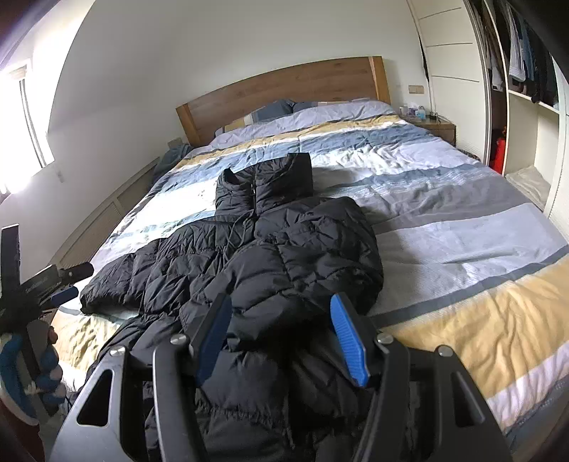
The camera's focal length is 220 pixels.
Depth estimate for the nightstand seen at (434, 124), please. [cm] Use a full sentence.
In camera coordinates, the nightstand seen at (434, 124) has a depth of 123cm.

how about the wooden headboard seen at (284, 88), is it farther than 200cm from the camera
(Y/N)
N.

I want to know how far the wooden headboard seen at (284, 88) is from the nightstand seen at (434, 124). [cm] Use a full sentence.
distance from the wooden headboard seen at (284, 88) to the nightstand seen at (434, 124) is roughly 126cm

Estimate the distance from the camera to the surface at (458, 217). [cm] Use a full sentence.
The distance between the lens and the surface at (458, 217) is 37cm.

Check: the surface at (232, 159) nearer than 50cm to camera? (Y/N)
N.

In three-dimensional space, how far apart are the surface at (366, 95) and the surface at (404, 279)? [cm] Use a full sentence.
The surface at (366, 95) and the surface at (404, 279) are 177cm apart.

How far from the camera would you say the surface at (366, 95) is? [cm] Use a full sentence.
Seen from the camera, the surface at (366, 95) lies at a depth of 144cm.

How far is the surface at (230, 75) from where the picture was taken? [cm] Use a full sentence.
The camera's distance to the surface at (230, 75) comes out to 145cm.

